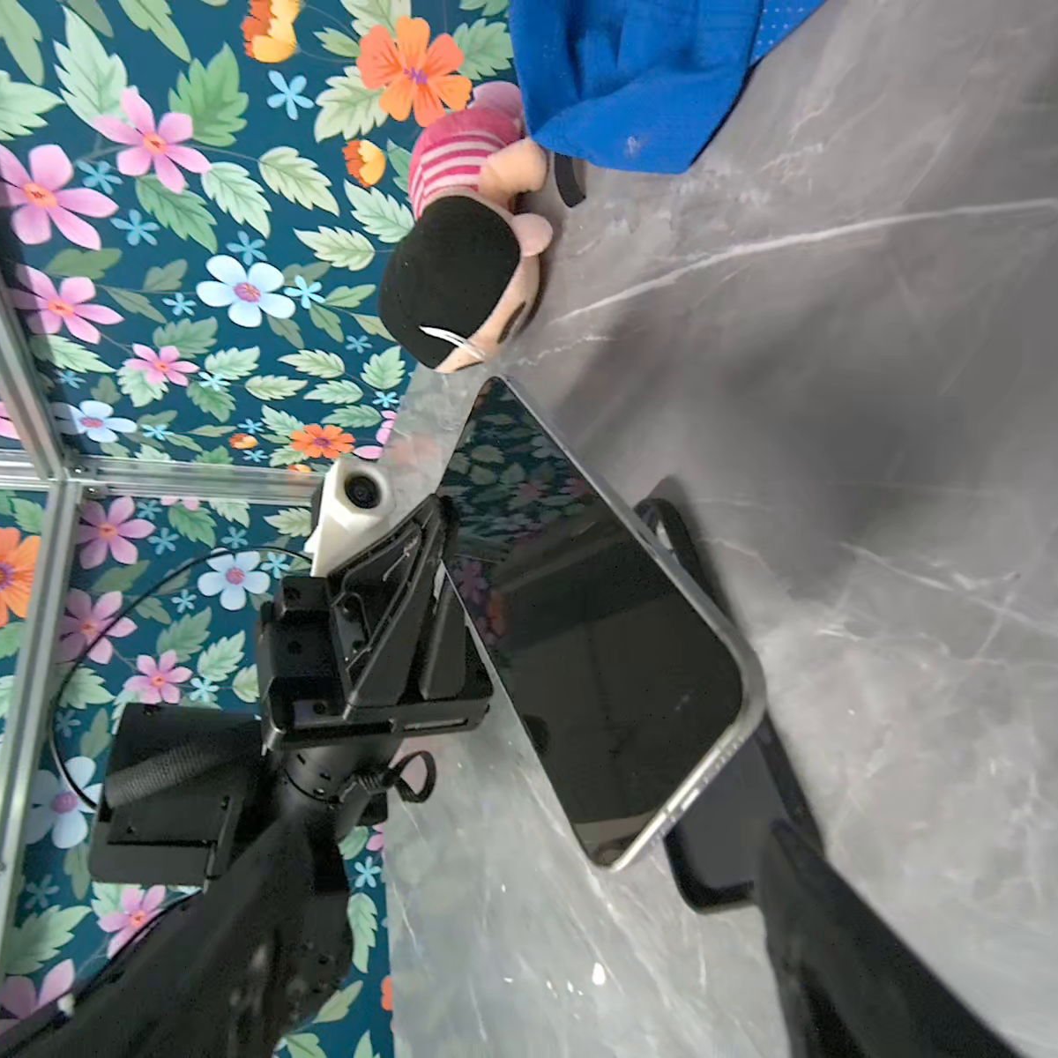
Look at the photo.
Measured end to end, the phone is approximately 14.6cm.
